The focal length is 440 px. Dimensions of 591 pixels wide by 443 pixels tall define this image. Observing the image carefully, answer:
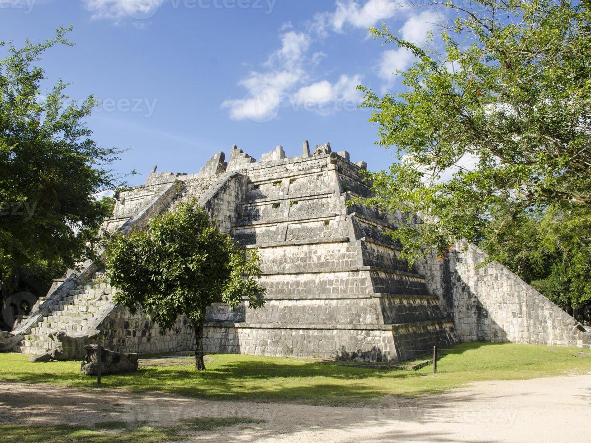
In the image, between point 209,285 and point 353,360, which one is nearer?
point 209,285

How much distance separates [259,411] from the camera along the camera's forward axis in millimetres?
7826

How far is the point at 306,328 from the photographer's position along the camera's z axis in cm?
1466

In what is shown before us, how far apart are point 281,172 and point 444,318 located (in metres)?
9.57

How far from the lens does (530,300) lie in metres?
18.3

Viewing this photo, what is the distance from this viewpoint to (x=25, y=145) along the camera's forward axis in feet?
31.7

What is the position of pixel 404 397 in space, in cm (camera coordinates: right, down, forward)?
(228, 368, 931)

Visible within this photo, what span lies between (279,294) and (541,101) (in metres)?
10.3

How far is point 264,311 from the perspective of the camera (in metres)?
15.9

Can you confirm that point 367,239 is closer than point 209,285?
No

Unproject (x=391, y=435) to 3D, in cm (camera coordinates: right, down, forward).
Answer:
(132, 296, 612)

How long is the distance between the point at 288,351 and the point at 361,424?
800cm

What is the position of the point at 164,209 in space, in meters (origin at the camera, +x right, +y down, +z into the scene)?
(-6.13, -0.54, 20.73)

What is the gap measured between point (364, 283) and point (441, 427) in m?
8.06

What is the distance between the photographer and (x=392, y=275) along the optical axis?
659 inches

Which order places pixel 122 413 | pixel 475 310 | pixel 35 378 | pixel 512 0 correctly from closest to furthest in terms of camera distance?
1. pixel 122 413
2. pixel 512 0
3. pixel 35 378
4. pixel 475 310

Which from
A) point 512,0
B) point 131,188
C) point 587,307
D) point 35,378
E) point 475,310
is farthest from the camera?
point 587,307

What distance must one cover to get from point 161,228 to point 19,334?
747 cm

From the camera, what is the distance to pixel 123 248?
11379mm

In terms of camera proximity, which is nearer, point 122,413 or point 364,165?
point 122,413

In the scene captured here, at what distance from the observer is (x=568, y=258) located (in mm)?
33428

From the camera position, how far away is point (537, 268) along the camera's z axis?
1464 inches

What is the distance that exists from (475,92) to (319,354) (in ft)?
29.7
